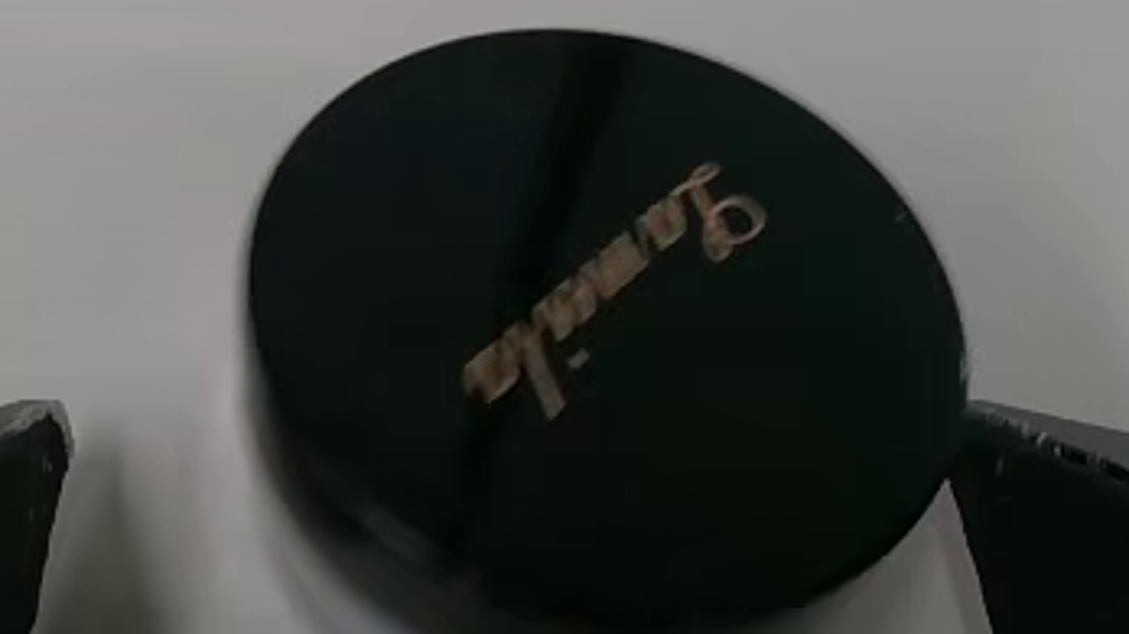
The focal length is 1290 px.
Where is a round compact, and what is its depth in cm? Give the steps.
Position in the image: (606, 339)
Edges: (372, 75), (795, 611)
Span in pixels = sqrt((795 - 372)^2 + (611 - 75)^2) = 683 px
Real span ≈ 5.0 cm
Depth = focal length * real span / span in pixels = 1290 * 5.0 / 683 = 9.4 cm
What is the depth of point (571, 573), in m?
0.08
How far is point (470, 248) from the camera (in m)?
0.09
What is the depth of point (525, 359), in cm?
8.8
